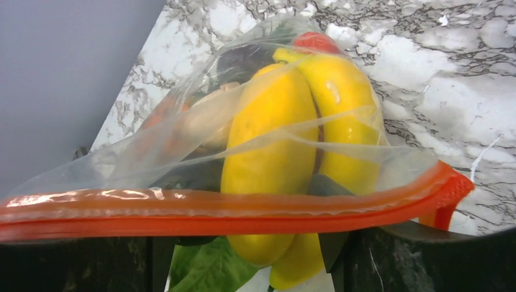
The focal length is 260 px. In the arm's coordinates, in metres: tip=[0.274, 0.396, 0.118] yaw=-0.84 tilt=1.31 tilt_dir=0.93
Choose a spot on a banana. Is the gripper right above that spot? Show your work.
Banana: pixel (271, 170)
Where the gripper would land: (319, 203)
Gap right in the picture: about 0.025 m (as if seen from straight overhead; perspective puts the point's pixel left of the landing spot)
Gap up in the picture: about -0.001 m
Picture right, in the arm's axes = (cos(yaw), sin(yaw)) = (cos(-0.84), sin(-0.84)) = (0.667, -0.745)
Picture up, in the arm's axes = (-sin(yaw), cos(yaw)) = (0.745, 0.667)
Move = gap right * picture right + gap up * picture up = 0.025 * (0.667, -0.745) + (-0.001) * (0.745, 0.667) = (0.016, -0.019) m
Goal = tip + move = (0.274, 0.396) + (0.016, -0.019) = (0.290, 0.377) m
Length of the move = sqrt(0.016^2 + (-0.019)^2) = 0.025 m
Lined up (within 0.02 m)? 0.025 >= 0.02, so no
